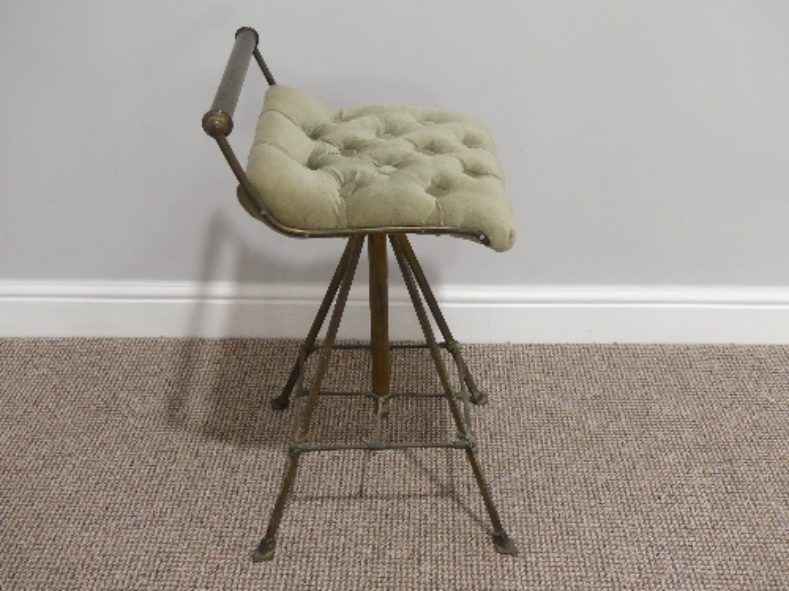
Question: For this image, is the camera closer to the brass frame or not, when compared with the brass music stool @ column 373, row 207?
(A) No
(B) Yes
Answer: (A) No

Question: For this image, is the camera closer to the tufted seat cushion or not, when compared with the spot at column 212, row 429?
(A) No
(B) Yes
Answer: (B) Yes

Question: For this image, is the camera closer to the spot at column 725, row 501 or not, when compared with the spot at column 358, row 311?
(A) Yes
(B) No
Answer: (A) Yes

Question: What is the distance between the tufted seat cushion @ column 376, row 167 and the central brass column @ column 379, row 314, measured point to point?
(A) 0.12 metres
(B) 0.24 metres
Answer: (B) 0.24 metres

Question: camera to the brass leg @ column 310, row 407 distance pls
(A) 1.57 metres
(B) 0.98 metres
Answer: (A) 1.57 metres

Question: What's the camera's distance to the central brass column?
(A) 1.63 metres
(B) 2.73 metres
Answer: (A) 1.63 metres

